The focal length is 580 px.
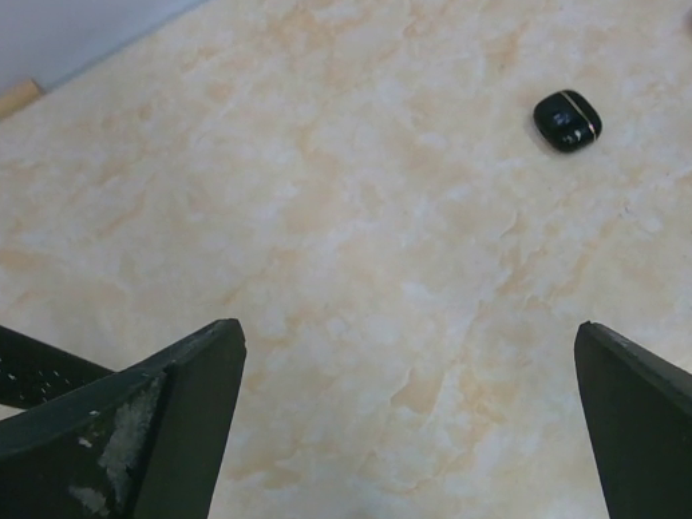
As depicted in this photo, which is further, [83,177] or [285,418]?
[83,177]

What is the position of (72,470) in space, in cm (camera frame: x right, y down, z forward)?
(-3.6, 2.8, 8.0)

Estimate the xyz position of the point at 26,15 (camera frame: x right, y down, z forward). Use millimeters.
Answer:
(-300, -231, 576)

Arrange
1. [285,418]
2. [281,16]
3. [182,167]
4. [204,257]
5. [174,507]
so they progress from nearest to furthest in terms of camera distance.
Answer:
[174,507]
[285,418]
[204,257]
[182,167]
[281,16]

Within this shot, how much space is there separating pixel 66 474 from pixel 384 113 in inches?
18.35

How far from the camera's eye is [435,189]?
46.9cm

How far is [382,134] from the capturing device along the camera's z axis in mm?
502

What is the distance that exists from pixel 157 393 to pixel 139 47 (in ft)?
1.920

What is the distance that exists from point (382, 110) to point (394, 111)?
1.1 centimetres

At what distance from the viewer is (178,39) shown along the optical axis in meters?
0.603

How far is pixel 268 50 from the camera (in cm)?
57.0

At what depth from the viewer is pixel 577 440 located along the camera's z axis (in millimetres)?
370

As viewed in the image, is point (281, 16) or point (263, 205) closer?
point (263, 205)

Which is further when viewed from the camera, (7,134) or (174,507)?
(7,134)

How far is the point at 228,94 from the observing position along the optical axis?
1.831 feet

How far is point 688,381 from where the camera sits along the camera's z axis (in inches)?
3.75

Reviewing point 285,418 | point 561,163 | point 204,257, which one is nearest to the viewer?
point 285,418

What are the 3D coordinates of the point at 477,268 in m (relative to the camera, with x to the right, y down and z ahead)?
(0.101, 0.007, 0.435)

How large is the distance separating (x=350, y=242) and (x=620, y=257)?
0.208m

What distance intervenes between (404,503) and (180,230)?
28.8 centimetres

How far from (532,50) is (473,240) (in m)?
0.195

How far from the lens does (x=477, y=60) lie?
51.3cm

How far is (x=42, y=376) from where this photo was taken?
1.114 ft
